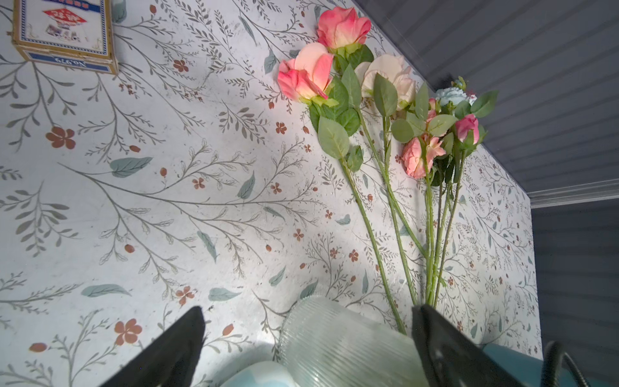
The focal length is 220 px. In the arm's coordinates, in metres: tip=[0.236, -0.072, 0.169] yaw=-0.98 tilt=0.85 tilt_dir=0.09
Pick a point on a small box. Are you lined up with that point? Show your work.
Small box: pixel (61, 30)
Where the gripper would land if lowered straight down: (233, 281)
Error right in the image ~ -0.162 m
Error up in the image ~ 0.199 m
Image right, in the arm's axes = (cos(yaw), sin(yaw)) = (cos(-0.98), sin(-0.98)) = (0.557, -0.830)
Image up, in the arm's axes = (-sin(yaw), cos(yaw)) = (0.830, 0.557)
Move = error right * image right + error up * image up = -0.162 * (0.557, -0.830) + 0.199 * (0.830, 0.557) = (0.075, 0.245) m
Goal = tip + move = (0.236, -0.072) + (0.075, 0.245) = (0.311, 0.173) m
Distance to move = sqrt(0.075**2 + 0.245**2) = 0.256 m
Lined up (within 0.02 m)? 0.256 >= 0.02, so no
